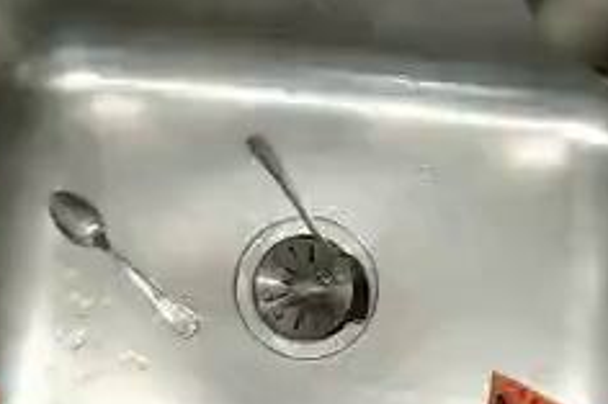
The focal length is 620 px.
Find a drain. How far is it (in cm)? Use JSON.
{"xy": [302, 289], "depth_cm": 50.4}
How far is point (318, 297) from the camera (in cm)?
50.3
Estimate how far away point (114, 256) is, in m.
0.508
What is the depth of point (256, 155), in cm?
50.8
